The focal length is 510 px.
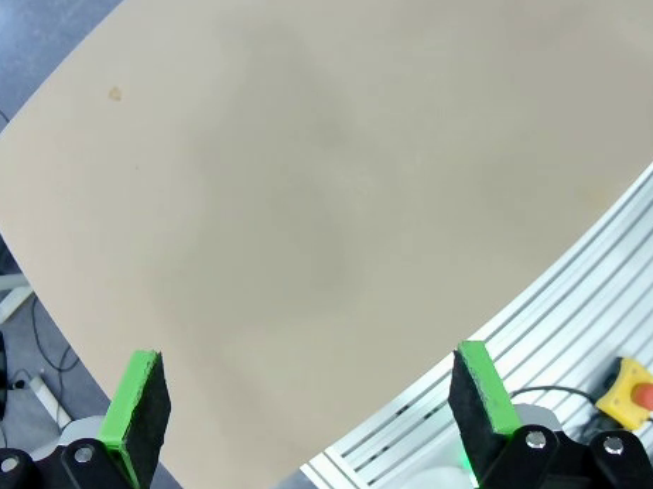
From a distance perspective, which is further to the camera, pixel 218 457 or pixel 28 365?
pixel 28 365

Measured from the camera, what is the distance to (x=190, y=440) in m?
0.585

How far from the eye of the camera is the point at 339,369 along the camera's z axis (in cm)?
56.2

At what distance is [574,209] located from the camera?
0.527m

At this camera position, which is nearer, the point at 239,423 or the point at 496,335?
the point at 239,423

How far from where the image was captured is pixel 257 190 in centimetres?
57.0

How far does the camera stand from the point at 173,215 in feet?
1.914

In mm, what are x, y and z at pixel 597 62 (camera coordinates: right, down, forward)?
(321, -209, 519)

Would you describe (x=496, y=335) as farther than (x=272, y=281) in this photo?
Yes

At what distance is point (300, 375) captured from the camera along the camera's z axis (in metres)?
0.568

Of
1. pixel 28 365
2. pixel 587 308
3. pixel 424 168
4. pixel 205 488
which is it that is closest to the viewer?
pixel 424 168

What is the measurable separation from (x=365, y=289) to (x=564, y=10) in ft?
1.337

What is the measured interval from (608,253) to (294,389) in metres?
0.466

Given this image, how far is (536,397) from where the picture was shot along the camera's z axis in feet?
2.182

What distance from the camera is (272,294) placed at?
0.570 metres

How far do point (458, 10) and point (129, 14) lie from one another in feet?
1.366

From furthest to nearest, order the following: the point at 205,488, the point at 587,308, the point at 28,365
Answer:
the point at 28,365 > the point at 587,308 > the point at 205,488

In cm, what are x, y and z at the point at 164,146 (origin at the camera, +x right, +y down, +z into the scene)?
(-19.3, -11.6, 58.3)

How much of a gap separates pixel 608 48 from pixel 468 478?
1.922 feet

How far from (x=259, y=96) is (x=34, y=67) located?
149.1 centimetres

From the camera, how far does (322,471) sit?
706mm

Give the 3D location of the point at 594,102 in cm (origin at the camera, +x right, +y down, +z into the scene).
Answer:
(31.1, -16.0, 52.1)

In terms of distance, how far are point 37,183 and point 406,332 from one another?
0.509 meters
